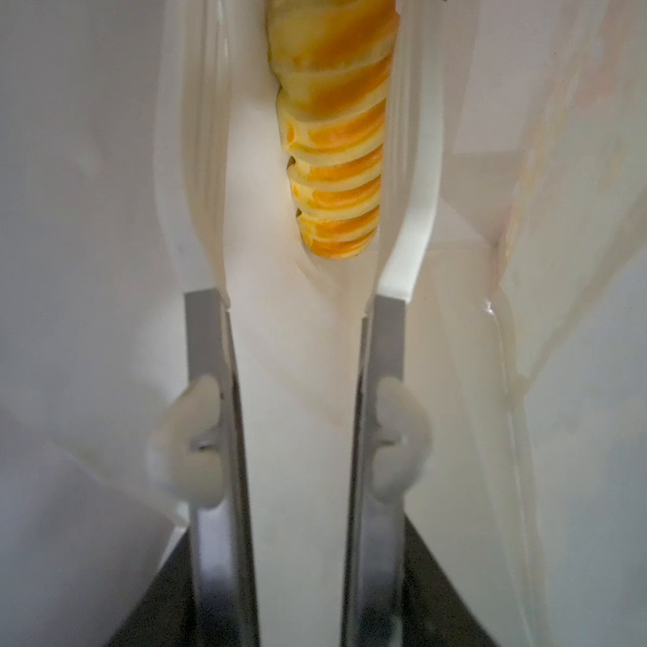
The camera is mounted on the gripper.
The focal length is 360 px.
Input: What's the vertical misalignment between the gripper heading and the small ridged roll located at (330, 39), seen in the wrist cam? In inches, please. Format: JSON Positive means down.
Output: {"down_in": -4.5}
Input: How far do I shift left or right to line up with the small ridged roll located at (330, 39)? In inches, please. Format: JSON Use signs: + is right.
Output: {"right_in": 0.7}
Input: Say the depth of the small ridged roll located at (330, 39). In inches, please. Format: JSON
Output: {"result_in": 5.5}
